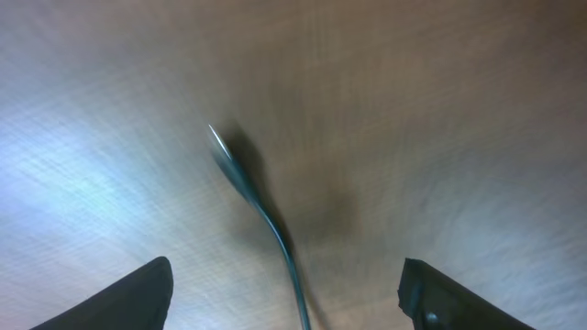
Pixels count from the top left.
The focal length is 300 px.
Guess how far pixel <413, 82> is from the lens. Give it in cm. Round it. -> Pixel <413, 82> appears at a camera distance of 11 centimetres.
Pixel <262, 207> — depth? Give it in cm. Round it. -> Pixel <262, 207> has a depth from the camera of 12 centimetres.
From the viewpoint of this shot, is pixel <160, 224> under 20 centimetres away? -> Yes
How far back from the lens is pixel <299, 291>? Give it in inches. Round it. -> From the viewpoint of this photo, pixel <299, 291> is 5 inches away.
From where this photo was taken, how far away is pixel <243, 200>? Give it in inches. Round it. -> Along the camera's viewing axis, pixel <243, 200> is 5 inches out.
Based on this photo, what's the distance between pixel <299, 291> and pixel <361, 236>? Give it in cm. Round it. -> The distance from pixel <299, 291> to pixel <361, 236> is 4 centimetres.
